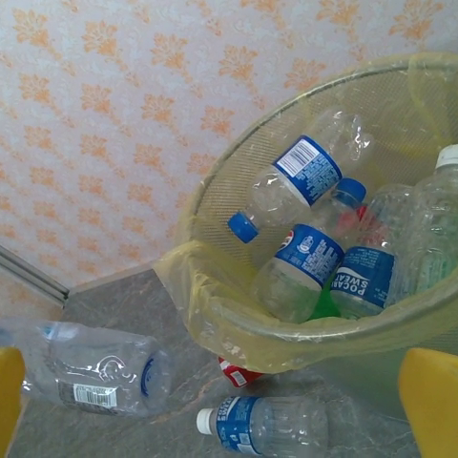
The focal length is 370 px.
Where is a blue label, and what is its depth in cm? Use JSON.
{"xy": [310, 169], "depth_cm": 33.9}
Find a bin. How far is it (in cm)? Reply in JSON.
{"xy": [423, 102], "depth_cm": 31.5}
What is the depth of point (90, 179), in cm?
70.1
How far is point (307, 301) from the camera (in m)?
0.343
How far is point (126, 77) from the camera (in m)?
0.542
